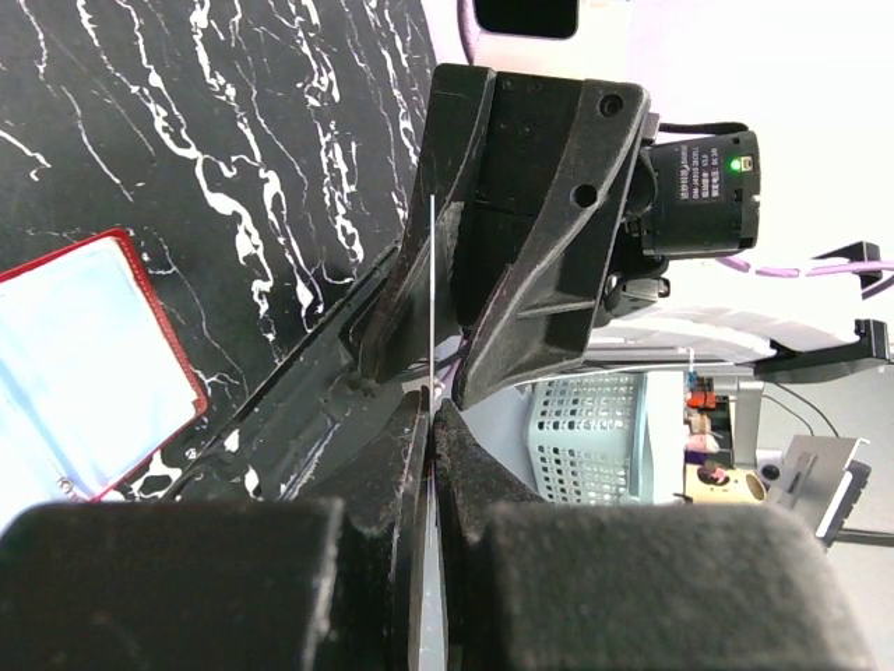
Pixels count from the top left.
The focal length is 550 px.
<question>What is the depth gap between the gripper fingertips and the card holder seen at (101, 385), along the approach direction only?</question>
<answer>Around 5.8 centimeters to go.</answer>
<question>Gripper needs to go left or right to reach the card holder?</question>
<answer>Going by the photo, left.</answer>
